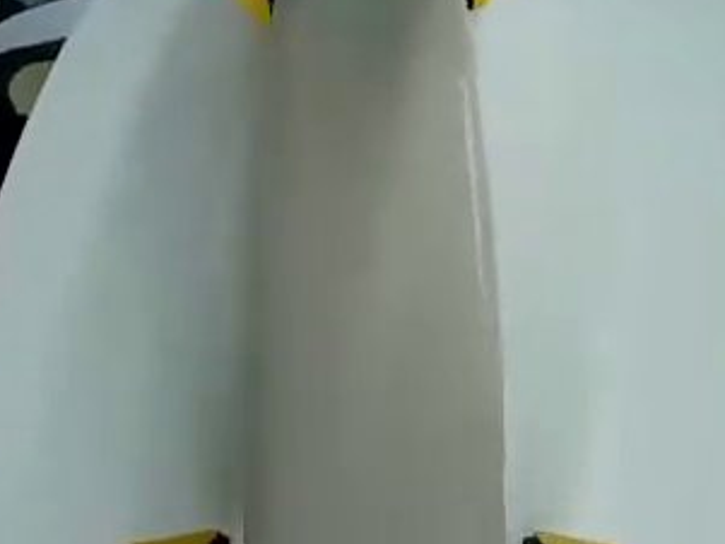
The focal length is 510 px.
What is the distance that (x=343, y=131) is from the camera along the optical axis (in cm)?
11.8

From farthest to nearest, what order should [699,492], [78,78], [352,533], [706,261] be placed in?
[78,78] > [706,261] > [699,492] > [352,533]

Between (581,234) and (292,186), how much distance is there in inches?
3.29

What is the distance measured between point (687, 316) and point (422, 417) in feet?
0.306

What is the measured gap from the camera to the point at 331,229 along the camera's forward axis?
0.111 metres

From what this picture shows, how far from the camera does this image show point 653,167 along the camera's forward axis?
0.145 metres

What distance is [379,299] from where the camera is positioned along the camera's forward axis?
0.106m

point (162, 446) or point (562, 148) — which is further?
point (562, 148)

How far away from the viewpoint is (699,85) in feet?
0.510

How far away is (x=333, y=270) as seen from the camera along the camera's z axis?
0.354 ft

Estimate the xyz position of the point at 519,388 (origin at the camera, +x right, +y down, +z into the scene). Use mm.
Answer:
(41, 30, 127)

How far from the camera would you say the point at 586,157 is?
146mm

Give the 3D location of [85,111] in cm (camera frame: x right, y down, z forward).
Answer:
(-10.1, -6.0, 16.0)

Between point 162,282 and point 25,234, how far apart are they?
6.1 centimetres

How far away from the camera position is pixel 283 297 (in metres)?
0.108

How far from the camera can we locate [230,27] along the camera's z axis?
0.548ft

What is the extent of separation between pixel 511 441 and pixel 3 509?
0.522 ft

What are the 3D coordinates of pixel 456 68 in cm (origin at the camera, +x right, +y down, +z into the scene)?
(2.5, -5.5, 12.7)

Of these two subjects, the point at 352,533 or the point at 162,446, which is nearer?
the point at 352,533

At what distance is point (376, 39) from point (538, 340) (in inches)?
3.62

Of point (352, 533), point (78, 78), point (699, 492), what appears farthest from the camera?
point (78, 78)

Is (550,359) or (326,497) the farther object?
(550,359)

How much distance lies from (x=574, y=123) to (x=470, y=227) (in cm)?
6.9
